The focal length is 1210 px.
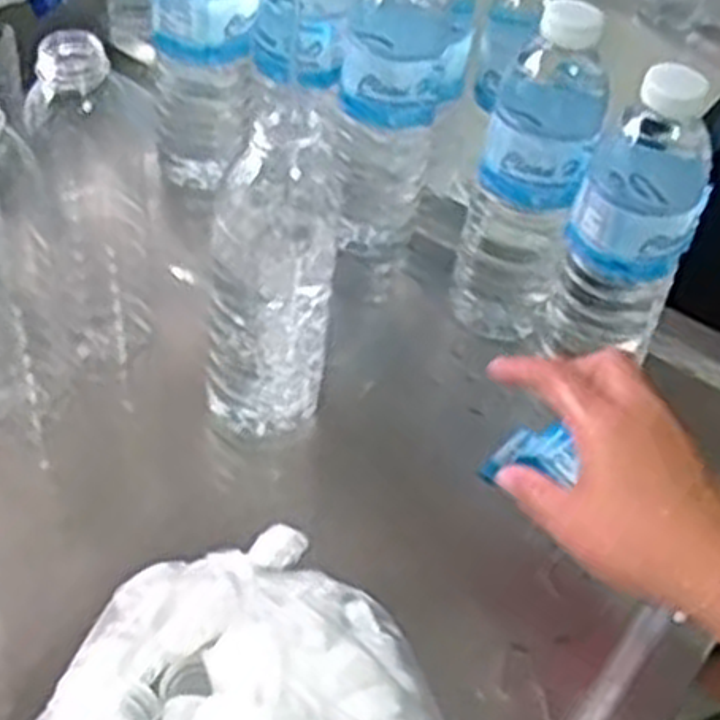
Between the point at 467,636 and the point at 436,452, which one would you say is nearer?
the point at 467,636

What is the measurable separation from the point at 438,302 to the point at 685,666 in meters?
0.281

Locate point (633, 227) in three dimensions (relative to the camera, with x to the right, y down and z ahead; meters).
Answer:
(0.140, -0.068, 0.616)

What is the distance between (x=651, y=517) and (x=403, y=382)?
0.808ft

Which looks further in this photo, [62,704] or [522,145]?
[522,145]

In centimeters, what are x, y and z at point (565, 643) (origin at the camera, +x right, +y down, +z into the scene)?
(10.4, 14.3, 61.2)

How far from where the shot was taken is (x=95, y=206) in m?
0.667

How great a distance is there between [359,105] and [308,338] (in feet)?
0.526

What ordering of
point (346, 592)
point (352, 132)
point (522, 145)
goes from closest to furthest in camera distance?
point (346, 592)
point (522, 145)
point (352, 132)

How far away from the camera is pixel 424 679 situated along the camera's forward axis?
0.575 meters

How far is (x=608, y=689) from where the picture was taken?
57.7cm

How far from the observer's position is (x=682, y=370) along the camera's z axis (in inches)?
28.79

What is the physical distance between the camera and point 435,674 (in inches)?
22.96

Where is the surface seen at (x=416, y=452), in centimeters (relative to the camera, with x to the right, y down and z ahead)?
(3.3, 5.4, 70.1)

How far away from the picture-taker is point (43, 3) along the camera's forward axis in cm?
70.2

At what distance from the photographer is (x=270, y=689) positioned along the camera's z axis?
1.735ft

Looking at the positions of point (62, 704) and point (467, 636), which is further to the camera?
point (467, 636)

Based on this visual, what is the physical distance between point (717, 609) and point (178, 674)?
0.809 feet

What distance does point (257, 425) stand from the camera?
25.91 inches

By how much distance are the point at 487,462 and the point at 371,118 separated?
211 mm

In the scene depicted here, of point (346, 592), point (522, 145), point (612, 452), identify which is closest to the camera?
point (612, 452)

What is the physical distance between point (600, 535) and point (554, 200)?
219 millimetres

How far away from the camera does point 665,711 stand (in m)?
0.565
